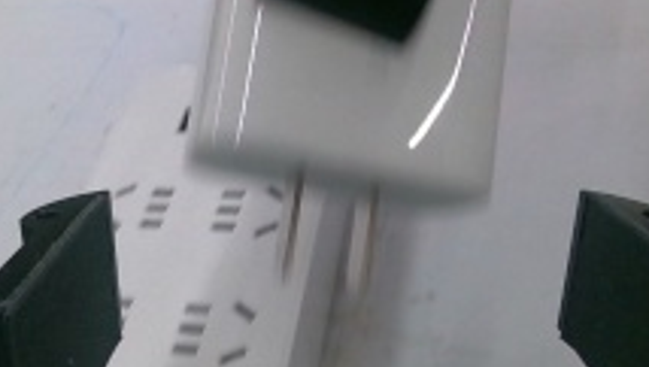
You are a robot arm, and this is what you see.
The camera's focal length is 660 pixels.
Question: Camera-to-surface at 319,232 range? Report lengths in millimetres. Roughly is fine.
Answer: around 202 millimetres

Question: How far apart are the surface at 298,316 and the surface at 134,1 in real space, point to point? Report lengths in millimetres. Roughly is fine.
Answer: around 241 millimetres

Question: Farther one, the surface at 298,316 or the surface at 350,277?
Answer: the surface at 350,277

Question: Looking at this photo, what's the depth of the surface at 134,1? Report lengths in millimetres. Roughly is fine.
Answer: around 356 millimetres

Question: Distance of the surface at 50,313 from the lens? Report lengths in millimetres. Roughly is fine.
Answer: around 78 millimetres

